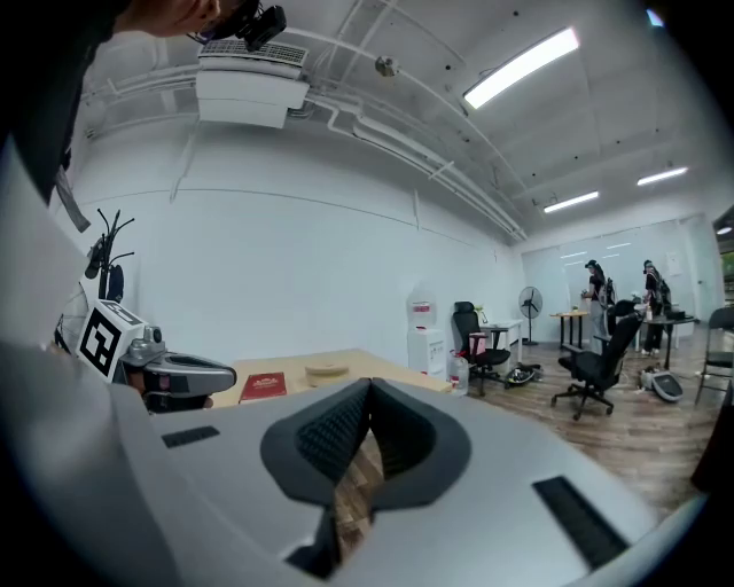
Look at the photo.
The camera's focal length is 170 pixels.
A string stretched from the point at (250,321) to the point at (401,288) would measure one hundred forty-nine centimetres.
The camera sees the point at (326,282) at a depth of one hundred forty-eight centimetres.
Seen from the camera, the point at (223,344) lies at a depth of one hundred two centimetres.
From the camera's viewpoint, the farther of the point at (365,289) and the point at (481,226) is the point at (481,226).
